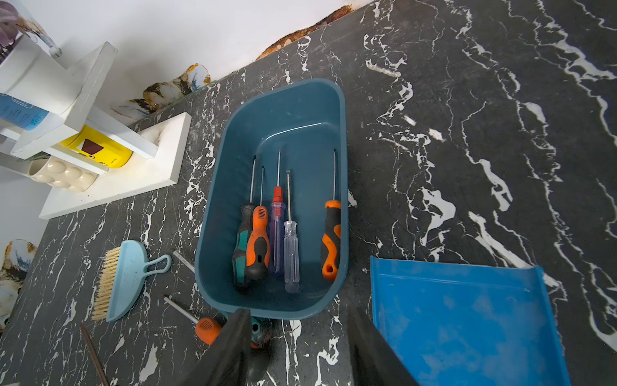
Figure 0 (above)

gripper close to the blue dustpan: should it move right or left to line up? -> Right
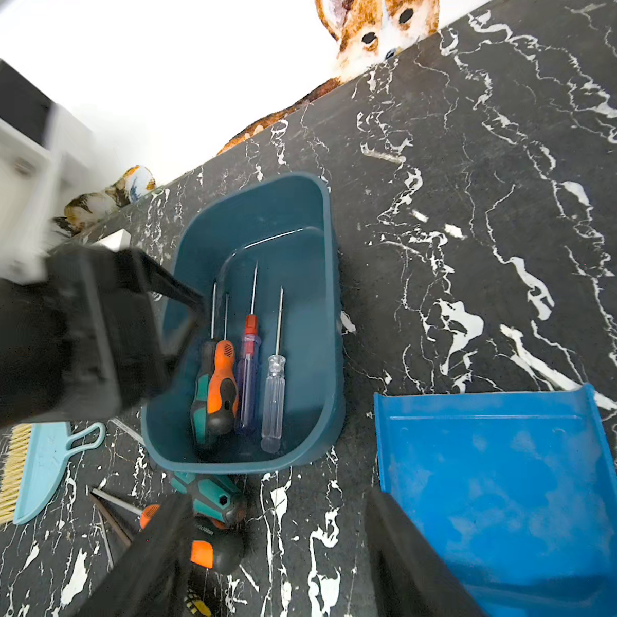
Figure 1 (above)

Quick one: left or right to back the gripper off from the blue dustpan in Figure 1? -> Left
